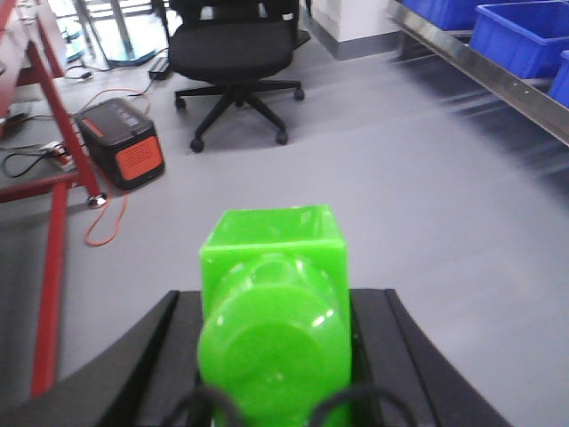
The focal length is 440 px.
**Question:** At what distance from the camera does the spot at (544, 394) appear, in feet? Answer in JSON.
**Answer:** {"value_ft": 3.7}

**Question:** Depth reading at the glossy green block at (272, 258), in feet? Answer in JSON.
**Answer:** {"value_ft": 0.3}

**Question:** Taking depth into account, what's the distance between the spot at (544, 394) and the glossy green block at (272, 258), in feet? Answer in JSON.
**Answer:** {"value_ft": 4.4}

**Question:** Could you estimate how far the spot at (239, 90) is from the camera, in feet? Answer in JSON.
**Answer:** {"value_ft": 6.7}

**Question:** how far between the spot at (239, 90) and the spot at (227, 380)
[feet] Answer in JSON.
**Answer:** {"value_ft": 6.6}

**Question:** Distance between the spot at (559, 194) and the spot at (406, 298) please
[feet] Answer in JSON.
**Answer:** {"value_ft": 2.6}

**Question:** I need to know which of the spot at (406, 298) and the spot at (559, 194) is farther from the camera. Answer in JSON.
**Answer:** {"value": "spot at (559, 194)"}

